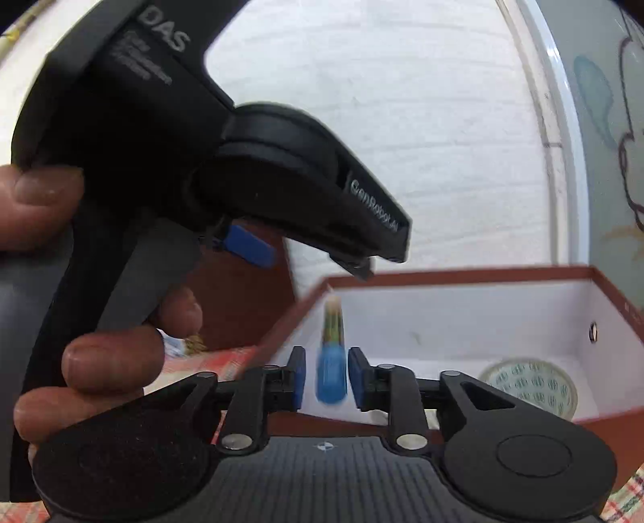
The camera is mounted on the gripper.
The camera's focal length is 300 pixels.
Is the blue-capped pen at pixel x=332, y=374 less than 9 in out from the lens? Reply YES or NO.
YES.
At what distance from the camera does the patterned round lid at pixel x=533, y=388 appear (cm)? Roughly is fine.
20 cm.
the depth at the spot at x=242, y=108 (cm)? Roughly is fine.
7 cm.
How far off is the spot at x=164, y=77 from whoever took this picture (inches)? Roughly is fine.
2 in.
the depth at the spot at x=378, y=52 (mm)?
355 mm.
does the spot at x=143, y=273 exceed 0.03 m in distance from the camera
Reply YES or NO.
YES.
